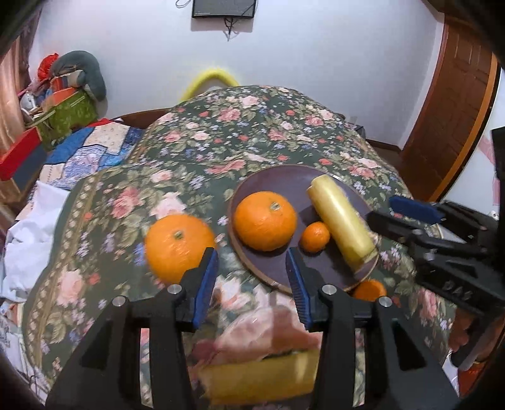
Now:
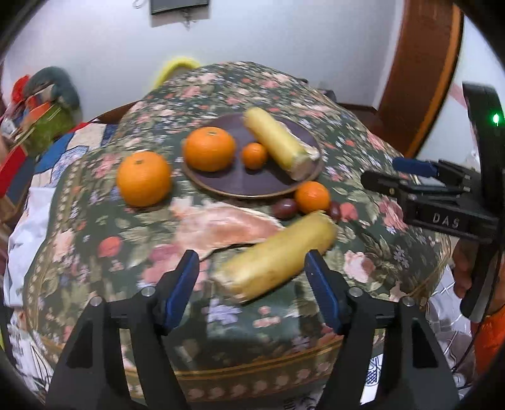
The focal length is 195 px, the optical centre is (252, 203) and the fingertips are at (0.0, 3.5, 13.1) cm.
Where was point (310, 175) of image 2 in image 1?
[370, 269]
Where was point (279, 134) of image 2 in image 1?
[348, 218]
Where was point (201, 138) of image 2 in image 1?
[260, 210]
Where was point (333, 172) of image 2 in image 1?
[386, 258]
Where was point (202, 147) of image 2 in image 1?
[261, 223]
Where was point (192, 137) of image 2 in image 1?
[245, 200]
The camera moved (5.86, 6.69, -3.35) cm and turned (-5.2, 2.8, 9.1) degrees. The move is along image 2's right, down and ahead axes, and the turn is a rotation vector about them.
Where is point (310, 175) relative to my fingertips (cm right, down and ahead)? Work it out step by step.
Match in image 1: (370, 269)
Lens distortion: too large to triangulate
Depth: about 22.2 cm
Right of the camera: about 6.9 cm
Down from the camera: about -3.3 cm
Offset = (right, down, depth) - fingertips = (6.9, -3.3, 22.2) - (0.0, 3.5, 13.1) = (6.9, -6.8, 9.1) cm
Would the fingertips close on that exact spot? no
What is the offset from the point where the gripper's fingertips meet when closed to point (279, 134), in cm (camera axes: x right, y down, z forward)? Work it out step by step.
Match in image 1: (348, 218)
Lens distortion: too large to triangulate
Depth: about 21.6 cm
Right of the camera: about 3.1 cm
Down from the camera: about -8.0 cm
Offset = (right, down, depth) - fingertips = (3.1, -8.0, 21.6) - (0.0, 3.5, 13.1) = (3.1, -11.5, 8.5) cm
Would the fingertips close on that exact spot? no
